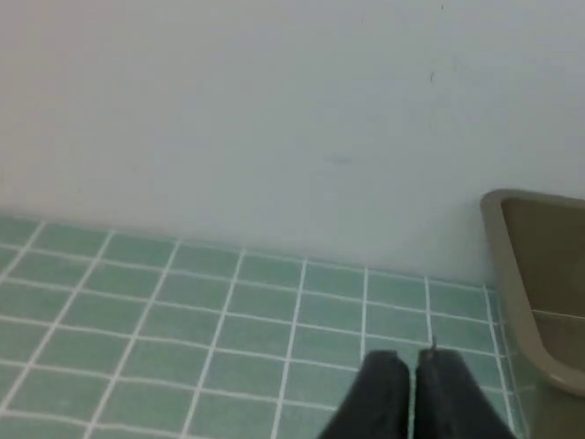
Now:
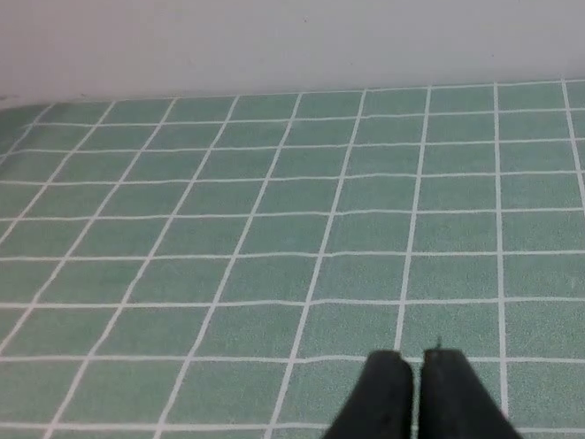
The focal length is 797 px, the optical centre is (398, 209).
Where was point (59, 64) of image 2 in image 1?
out of view
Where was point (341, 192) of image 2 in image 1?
[129, 354]
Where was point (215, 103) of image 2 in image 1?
[18, 224]
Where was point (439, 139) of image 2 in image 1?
[240, 310]
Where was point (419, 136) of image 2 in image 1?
[220, 304]
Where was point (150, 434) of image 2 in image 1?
out of view
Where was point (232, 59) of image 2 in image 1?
[47, 185]
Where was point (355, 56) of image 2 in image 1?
[175, 207]
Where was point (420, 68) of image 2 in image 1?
[236, 231]
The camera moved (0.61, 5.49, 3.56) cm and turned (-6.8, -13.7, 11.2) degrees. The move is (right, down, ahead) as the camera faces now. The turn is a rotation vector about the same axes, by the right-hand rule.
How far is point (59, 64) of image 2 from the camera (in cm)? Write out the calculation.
Same point in image 1: out of view, so can't triangulate
Estimated depth ≈ 58.4 cm
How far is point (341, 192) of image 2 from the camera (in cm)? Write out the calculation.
Same point in image 1: (129, 354)
Lens distortion: small
Corrected for the turn = (129, 354) rotated by (6.8, 13.7, -11.2) degrees = (352, 282)
Parallax in y = 282 − 192 = 90 px
Pixels from centre = 282 − 209 = 73 px
Depth = (focal length × move down − pixels from centre × move ahead) / parallax = (797 × 5.49 − 73 × 3.56) / 90 = (4375.53 − 259.88) / 90 = 4115.65 / 90 = 45.7 cm
